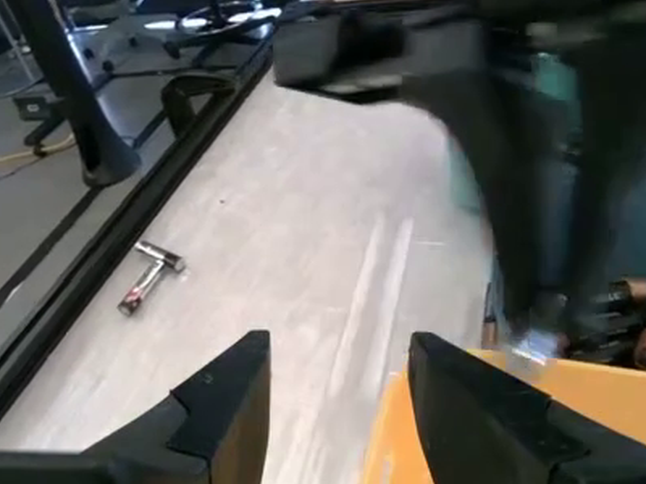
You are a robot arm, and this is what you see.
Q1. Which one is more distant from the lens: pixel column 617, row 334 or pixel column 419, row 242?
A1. Pixel column 419, row 242 is further.

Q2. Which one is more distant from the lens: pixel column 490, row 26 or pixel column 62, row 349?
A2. Pixel column 62, row 349 is further.

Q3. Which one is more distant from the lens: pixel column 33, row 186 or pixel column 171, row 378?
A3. Pixel column 33, row 186 is further.

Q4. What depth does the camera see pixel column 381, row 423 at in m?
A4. It's roughly 0.182 metres from the lens.

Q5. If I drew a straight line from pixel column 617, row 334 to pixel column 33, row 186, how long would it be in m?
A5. Straight line: 2.454 metres.

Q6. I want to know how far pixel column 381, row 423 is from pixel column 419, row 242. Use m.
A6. It comes to 0.172 metres.

